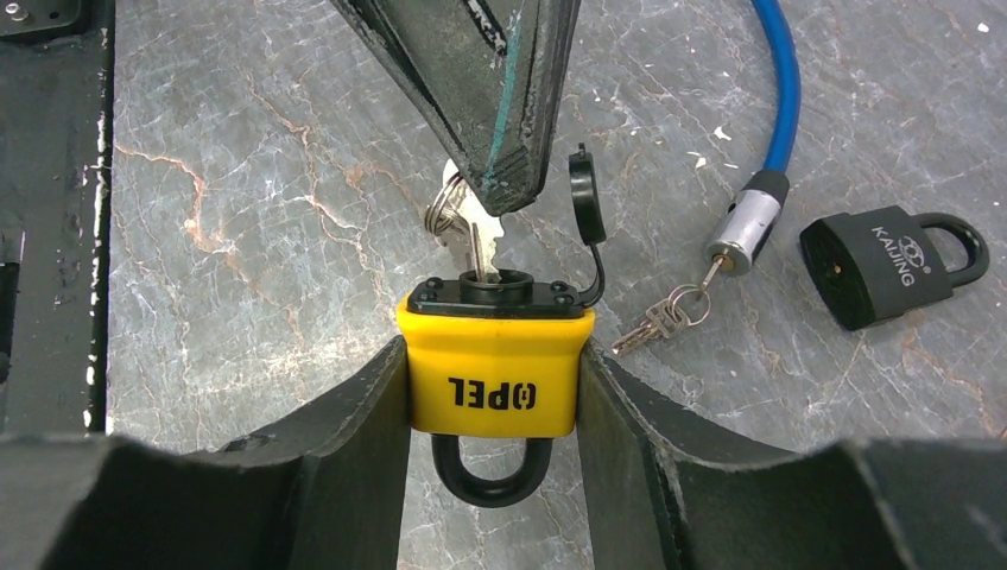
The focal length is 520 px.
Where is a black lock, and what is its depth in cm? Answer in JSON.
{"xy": [872, 258], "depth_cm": 24.2}
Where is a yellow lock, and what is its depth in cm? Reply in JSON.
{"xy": [494, 362], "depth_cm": 12.4}
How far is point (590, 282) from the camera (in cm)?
26.8
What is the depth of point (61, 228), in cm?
27.8
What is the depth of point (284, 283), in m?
0.267
